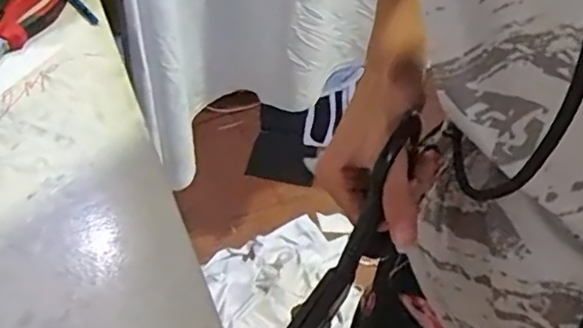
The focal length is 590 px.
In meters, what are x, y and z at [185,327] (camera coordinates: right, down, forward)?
(-0.070, 0.106, 0.380)

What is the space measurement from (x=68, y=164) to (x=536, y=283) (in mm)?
358

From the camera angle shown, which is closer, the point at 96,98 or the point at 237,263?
the point at 96,98

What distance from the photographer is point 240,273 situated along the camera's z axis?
135.9 cm

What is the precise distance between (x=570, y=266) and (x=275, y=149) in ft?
4.414

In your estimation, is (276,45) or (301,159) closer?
(276,45)

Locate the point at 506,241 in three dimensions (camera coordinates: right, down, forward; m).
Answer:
(0.129, 0.046, 0.372)

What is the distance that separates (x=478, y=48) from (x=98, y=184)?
0.307 m

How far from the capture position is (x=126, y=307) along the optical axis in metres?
0.393

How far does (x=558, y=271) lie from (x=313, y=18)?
722 mm

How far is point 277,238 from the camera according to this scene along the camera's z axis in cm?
143.4

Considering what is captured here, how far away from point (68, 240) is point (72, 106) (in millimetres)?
157

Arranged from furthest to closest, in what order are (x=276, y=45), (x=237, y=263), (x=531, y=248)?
1. (x=237, y=263)
2. (x=276, y=45)
3. (x=531, y=248)

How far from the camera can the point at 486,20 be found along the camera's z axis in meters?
0.293

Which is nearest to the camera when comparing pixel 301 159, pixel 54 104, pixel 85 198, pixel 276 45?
pixel 85 198

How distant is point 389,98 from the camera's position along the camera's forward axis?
380mm

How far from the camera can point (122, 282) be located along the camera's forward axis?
16.00 inches

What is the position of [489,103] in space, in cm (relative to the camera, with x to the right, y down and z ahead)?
(10.2, -3.2, 31.6)

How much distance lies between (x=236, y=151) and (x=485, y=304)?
1.279 meters

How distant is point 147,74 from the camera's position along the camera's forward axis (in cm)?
82.5

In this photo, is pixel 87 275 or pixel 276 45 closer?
pixel 87 275

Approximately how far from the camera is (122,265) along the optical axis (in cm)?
41.4

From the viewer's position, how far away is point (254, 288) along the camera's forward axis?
132.1cm
